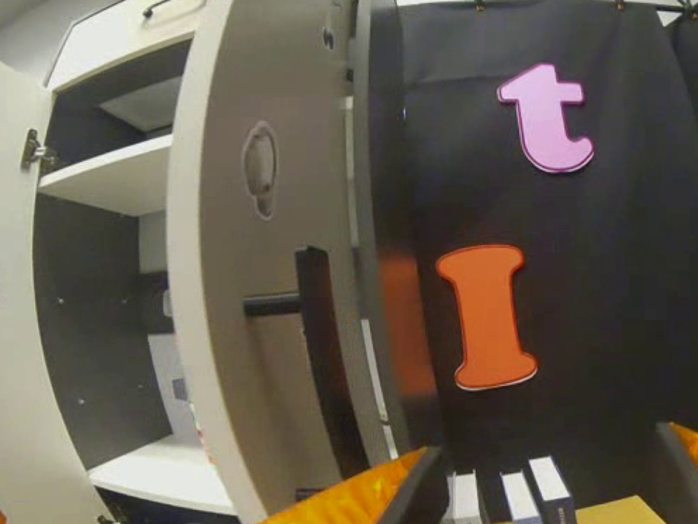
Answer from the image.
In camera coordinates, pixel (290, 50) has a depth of 252 mm.
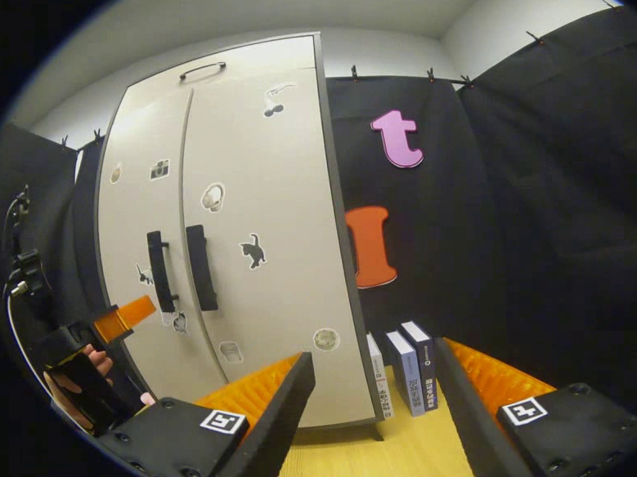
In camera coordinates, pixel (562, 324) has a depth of 583 mm.
